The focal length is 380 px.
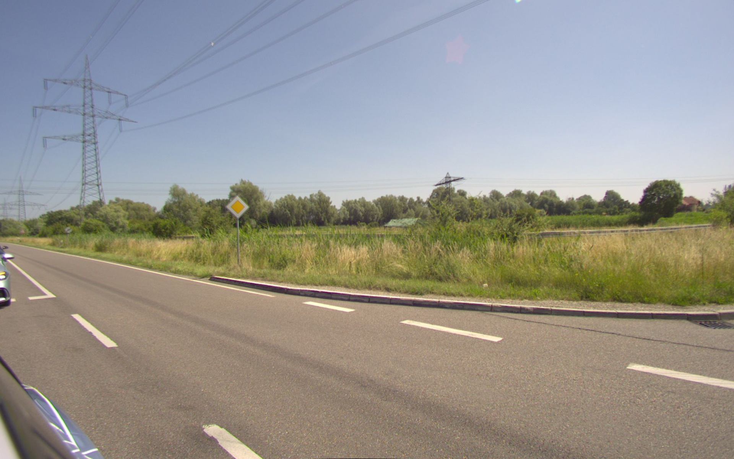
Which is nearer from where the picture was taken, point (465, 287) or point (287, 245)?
point (465, 287)

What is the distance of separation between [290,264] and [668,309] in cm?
1046

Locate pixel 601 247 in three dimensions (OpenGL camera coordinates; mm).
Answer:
(6777, -524, -10770)

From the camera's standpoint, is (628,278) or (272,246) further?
(272,246)

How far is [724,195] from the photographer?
109 ft

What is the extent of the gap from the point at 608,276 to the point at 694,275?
3.16m

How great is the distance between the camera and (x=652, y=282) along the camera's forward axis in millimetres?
7296

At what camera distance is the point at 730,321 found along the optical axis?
234 inches

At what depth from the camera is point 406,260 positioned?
1139 cm

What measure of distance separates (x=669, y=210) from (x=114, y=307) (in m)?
79.1

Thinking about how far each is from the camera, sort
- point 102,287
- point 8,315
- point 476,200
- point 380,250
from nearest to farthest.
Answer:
1. point 8,315
2. point 102,287
3. point 380,250
4. point 476,200

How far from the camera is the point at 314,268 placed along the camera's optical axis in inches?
486

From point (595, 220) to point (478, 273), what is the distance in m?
69.5

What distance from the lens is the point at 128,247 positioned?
90.2 feet

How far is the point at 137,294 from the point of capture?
386 inches

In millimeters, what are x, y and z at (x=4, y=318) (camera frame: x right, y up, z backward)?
(-6458, -1597, -6909)

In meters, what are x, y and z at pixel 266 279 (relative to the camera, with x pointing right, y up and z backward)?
(-2.75, -1.43, -11.07)

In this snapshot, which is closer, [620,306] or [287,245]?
[620,306]

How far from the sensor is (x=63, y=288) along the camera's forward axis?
10901 mm

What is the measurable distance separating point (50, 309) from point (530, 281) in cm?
1015

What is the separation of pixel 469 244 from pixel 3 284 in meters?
11.6

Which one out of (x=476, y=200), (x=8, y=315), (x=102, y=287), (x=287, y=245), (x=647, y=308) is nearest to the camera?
(x=647, y=308)

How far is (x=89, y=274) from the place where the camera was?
1525 cm
